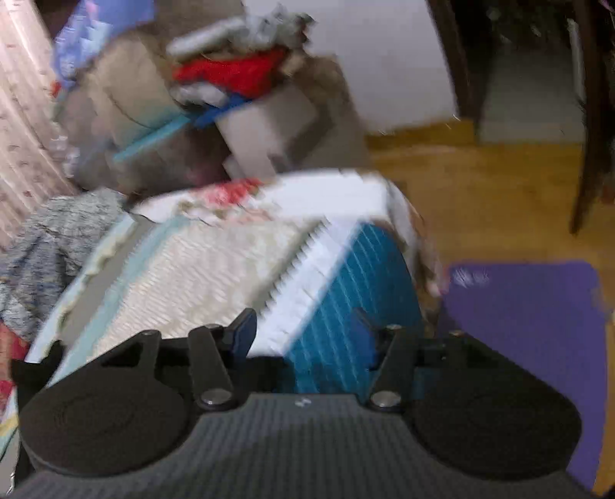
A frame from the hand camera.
Give me the depth of pixel (494, 88). Report lengths in cm. No need to be exact. Just the number.
133

Estimate the camera's range to the wooden floor seen at (492, 200). Report lengths in cm. No need to be exact. Just the number.
91

nearer the camera? pixel (204, 351) or pixel (463, 238)
pixel (204, 351)

Which would the camera see as farther away: pixel (209, 411) or pixel (218, 82)?
pixel (218, 82)

Could you estimate how far pixel (381, 204) is from the camera? Report lengths in cm. No need to be exact. Just the number.
28

Based on this photo, what's the distance between pixel (381, 204) and the wooden floor seen at (492, 200)? Report lengths in cm. No need to be exact. Just the number.
91

Measure the straight-line distance from pixel (209, 411) to pixel (168, 34). Report lengths in cm. No need to be exact. Just the number.
55

